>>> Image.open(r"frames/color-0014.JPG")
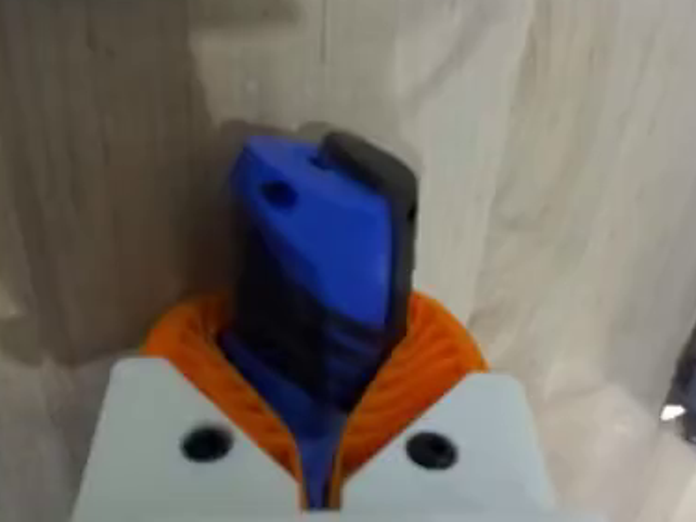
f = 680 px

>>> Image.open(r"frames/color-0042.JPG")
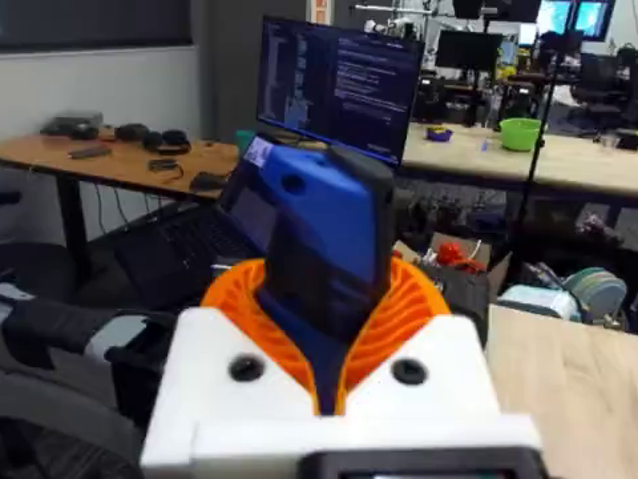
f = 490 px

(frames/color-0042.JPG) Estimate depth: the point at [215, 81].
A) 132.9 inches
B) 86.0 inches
A
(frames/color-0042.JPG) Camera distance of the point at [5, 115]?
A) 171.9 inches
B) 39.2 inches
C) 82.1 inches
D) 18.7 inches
C
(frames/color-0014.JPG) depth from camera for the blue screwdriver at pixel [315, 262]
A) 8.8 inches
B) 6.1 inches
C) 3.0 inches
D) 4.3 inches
B
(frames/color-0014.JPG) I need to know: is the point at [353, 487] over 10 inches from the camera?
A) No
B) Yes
A
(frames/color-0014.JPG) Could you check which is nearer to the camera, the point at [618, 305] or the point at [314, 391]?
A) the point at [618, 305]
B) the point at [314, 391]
B
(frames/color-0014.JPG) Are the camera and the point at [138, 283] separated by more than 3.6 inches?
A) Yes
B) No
A
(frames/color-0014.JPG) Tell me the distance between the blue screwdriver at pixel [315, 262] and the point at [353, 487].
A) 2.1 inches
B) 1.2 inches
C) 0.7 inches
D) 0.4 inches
A
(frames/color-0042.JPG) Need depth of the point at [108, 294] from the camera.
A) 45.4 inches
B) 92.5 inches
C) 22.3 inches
B
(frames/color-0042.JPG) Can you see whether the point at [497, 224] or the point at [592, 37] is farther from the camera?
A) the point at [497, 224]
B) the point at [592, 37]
B
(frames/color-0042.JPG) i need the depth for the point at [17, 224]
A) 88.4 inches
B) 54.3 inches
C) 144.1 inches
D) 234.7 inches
A
